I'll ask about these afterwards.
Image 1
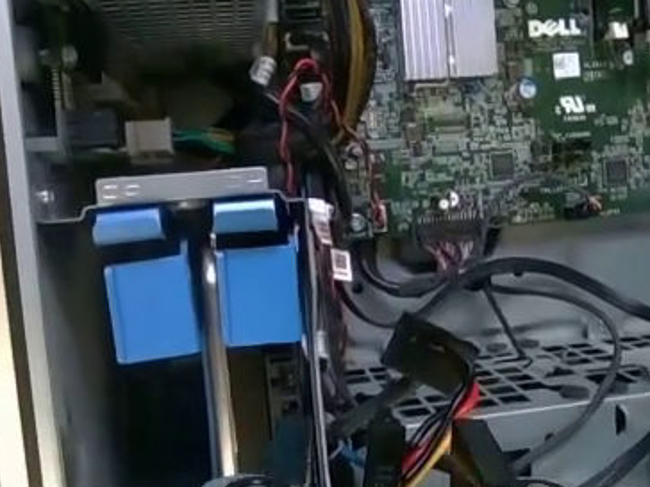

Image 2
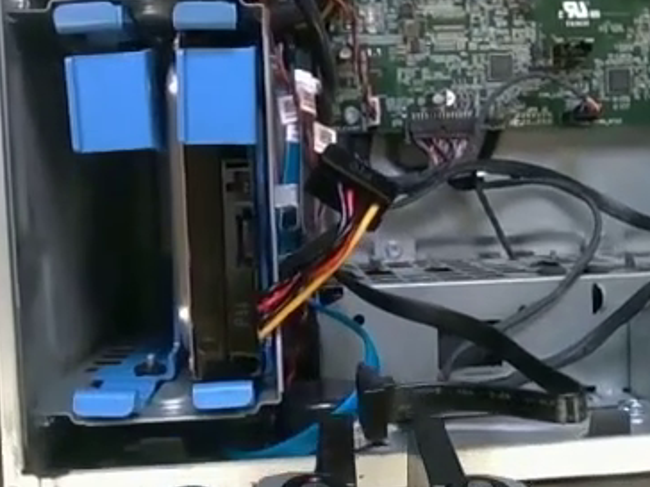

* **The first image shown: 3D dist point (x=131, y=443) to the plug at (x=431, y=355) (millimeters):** 147
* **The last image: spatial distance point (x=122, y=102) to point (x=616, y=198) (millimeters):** 257
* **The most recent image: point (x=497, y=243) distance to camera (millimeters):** 348
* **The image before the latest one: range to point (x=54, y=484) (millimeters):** 177
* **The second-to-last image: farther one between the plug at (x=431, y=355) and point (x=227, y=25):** point (x=227, y=25)
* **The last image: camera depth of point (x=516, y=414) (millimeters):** 181
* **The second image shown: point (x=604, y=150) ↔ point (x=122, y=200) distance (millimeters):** 232
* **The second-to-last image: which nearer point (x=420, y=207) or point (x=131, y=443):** point (x=131, y=443)
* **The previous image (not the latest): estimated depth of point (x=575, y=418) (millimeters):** 263
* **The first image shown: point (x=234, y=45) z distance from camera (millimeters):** 268
